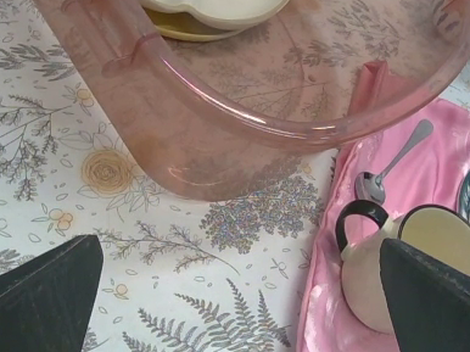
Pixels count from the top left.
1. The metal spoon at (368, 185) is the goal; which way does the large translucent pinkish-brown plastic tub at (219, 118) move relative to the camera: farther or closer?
farther
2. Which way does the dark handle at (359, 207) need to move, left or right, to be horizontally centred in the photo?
left
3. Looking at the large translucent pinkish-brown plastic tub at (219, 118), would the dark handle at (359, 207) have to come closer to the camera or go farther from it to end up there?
closer
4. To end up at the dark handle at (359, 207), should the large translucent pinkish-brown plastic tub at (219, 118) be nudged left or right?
right
